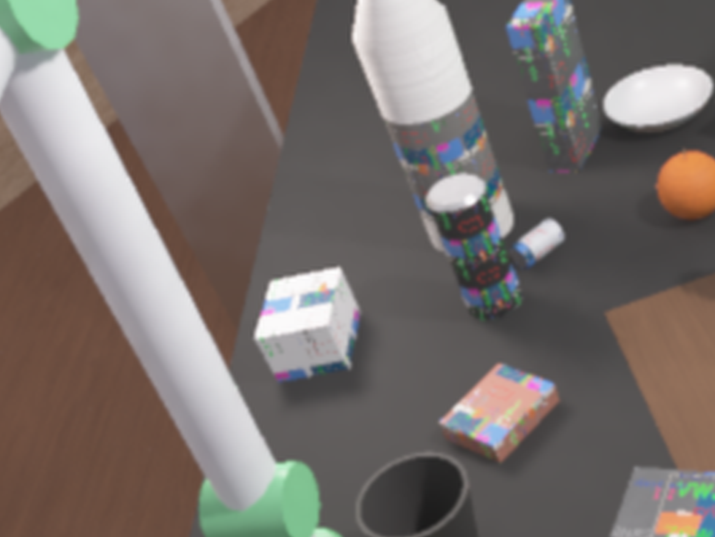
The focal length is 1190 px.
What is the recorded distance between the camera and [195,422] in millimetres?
801

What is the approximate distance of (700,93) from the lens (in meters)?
1.282

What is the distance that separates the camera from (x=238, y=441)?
816 millimetres

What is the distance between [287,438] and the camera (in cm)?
107.9

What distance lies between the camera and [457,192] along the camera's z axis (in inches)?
41.30

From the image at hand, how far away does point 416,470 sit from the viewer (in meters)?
0.892

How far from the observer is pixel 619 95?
4.337ft

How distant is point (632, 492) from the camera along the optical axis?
778 mm

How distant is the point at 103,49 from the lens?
214.8 cm
